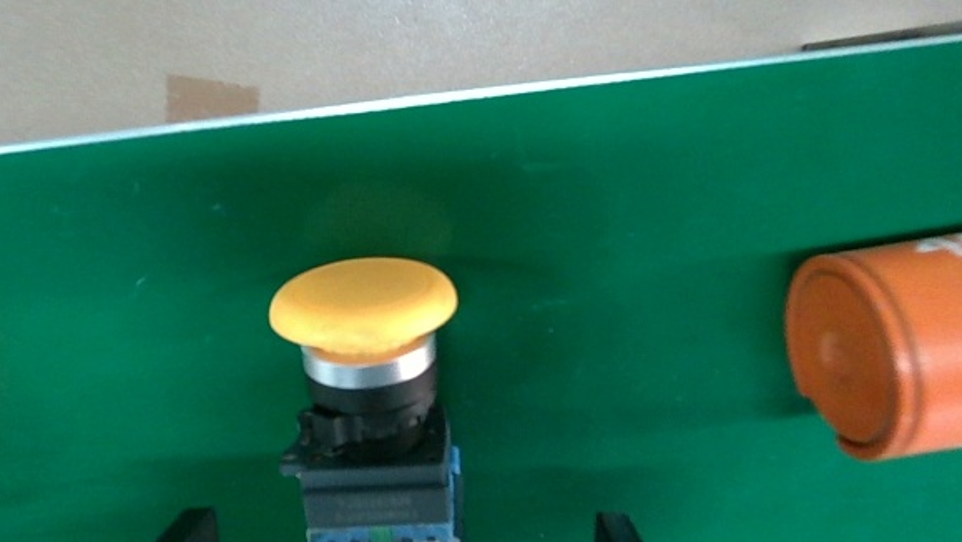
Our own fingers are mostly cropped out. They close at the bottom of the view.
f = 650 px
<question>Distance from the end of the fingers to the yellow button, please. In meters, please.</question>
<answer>~0.065 m</answer>
